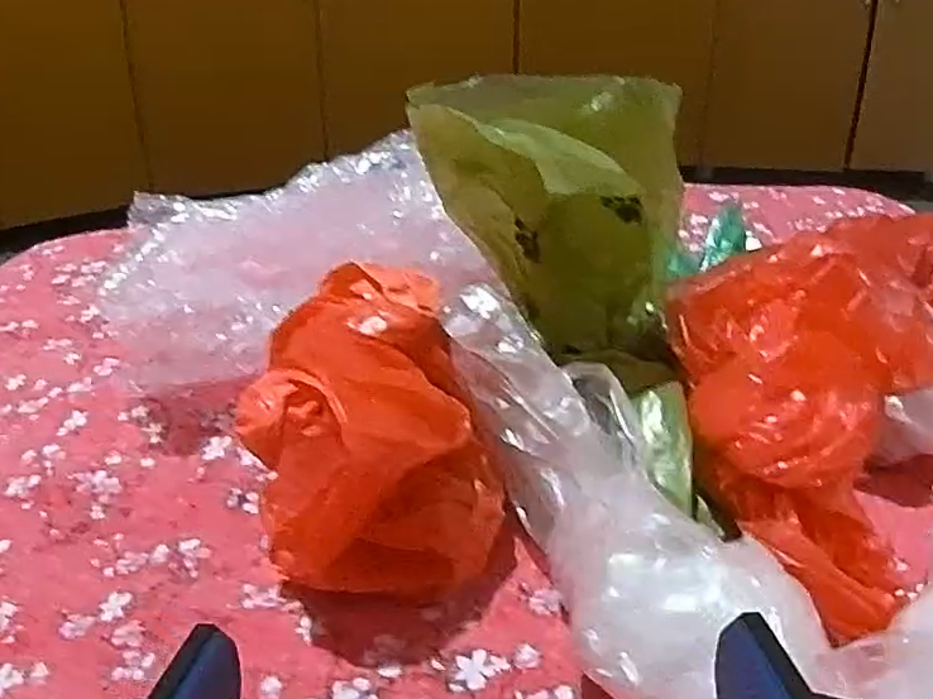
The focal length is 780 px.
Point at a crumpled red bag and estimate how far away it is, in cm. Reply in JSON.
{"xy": [368, 465], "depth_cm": 16.4}
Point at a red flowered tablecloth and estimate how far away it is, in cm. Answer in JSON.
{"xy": [1, 566], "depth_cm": 20.5}
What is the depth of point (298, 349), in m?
0.189
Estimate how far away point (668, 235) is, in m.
0.220
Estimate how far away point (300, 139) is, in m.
1.451
